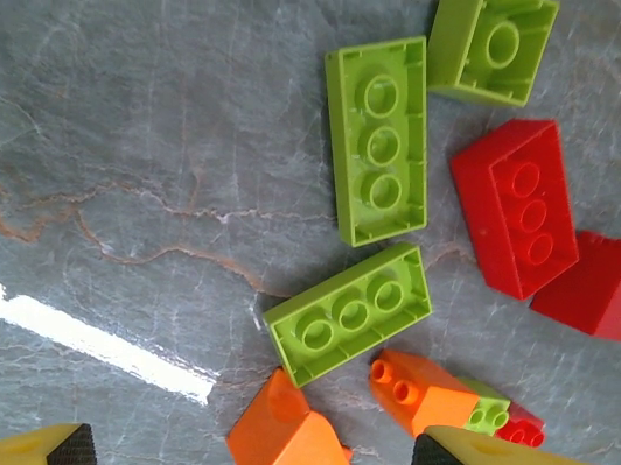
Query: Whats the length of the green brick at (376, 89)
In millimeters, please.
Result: Probably 63 millimeters.
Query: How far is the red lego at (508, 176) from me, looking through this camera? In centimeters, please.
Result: Estimated at 16.5 centimeters.
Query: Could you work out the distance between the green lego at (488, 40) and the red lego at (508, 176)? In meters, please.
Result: They're about 0.048 meters apart.
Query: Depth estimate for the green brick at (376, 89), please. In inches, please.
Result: Depth: 5.9 inches.
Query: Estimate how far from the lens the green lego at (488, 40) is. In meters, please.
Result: Estimated at 0.143 meters.
